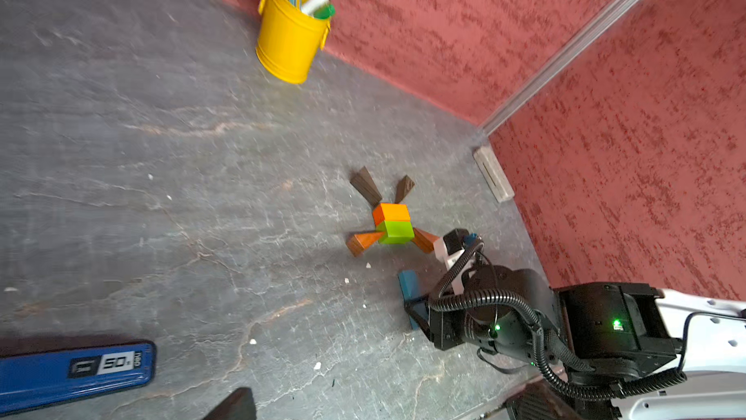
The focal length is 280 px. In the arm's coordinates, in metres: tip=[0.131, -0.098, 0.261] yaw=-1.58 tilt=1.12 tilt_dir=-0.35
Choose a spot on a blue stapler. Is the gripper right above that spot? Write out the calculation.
Blue stapler: pixel (76, 373)
Going straight down, the gripper lands at: (246, 413)
Gap right in the picture ≈ -0.125 m
Gap up in the picture ≈ 0.021 m
Picture right, in the arm's axes = (cos(yaw), sin(yaw)) = (cos(-1.58), sin(-1.58)) = (-0.009, -1.000)
Picture up, in the arm's axes = (-sin(yaw), cos(yaw)) = (1.000, -0.009)
Move = gap right × picture right + gap up × picture up = -0.125 × (-0.009, -1.000) + 0.021 × (1.000, -0.009) = (0.022, 0.125) m
Target = tip + move = (0.131, -0.098) + (0.022, 0.125) = (0.153, 0.027) m
Length of the move = √(0.022² + 0.125²) = 0.127 m
Lined up (within 0.02 m)? 0.127 ≥ 0.02, so no
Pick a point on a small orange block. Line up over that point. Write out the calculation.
Small orange block: pixel (392, 212)
Going straight down, the gripper lands at: (246, 413)
Gap right in the picture ≈ 0.161 m
Gap up in the picture ≈ 0.283 m
Picture right, in the arm's axes = (cos(yaw), sin(yaw)) = (cos(-1.58), sin(-1.58)) = (-0.009, -1.000)
Picture up, in the arm's axes = (-sin(yaw), cos(yaw)) = (1.000, -0.009)
Move = gap right × picture right + gap up × picture up = 0.161 × (-0.009, -1.000) + 0.283 × (1.000, -0.009) = (0.282, -0.164) m
Target = tip + move = (0.131, -0.098) + (0.282, -0.164) = (0.413, -0.262) m
Length of the move = √(0.282² + (-0.164)²) = 0.326 m
Already lined up (within 0.02 m)? 0.326 ≥ 0.02, so no
